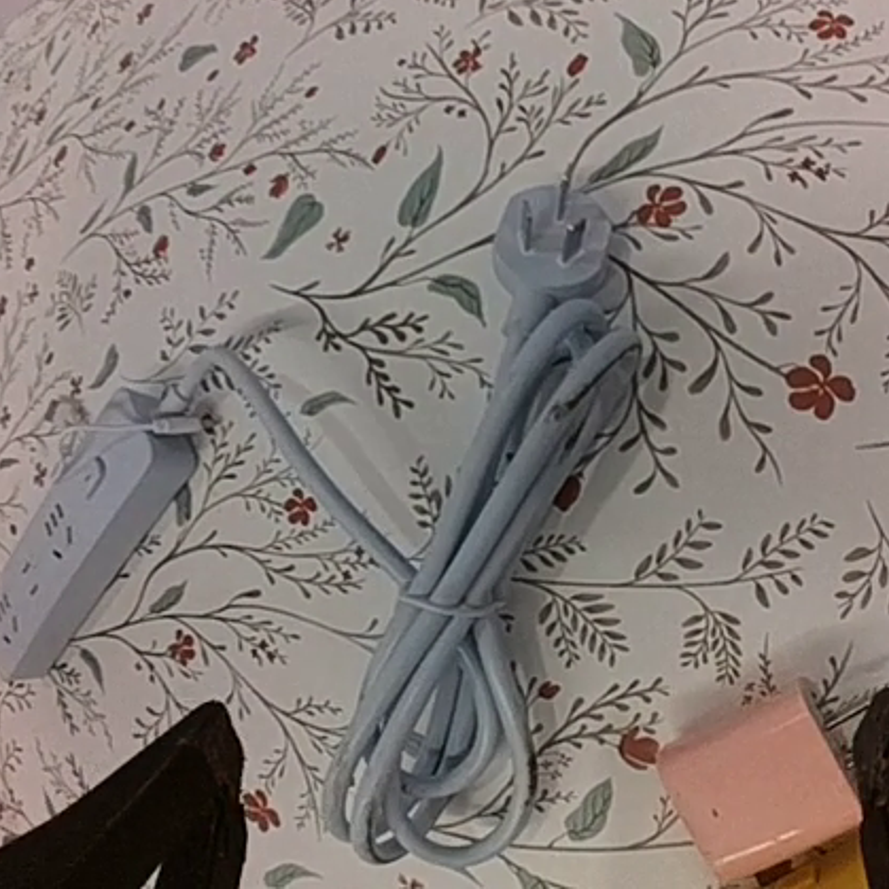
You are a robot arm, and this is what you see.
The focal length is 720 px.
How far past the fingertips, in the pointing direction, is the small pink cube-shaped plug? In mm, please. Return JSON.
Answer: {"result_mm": 32}
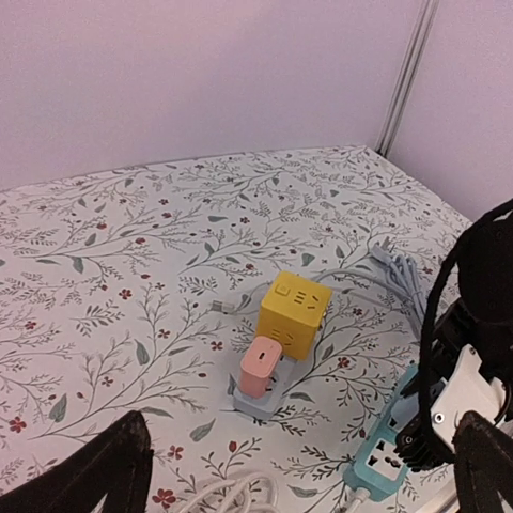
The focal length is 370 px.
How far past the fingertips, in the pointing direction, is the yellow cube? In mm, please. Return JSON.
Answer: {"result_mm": 238}
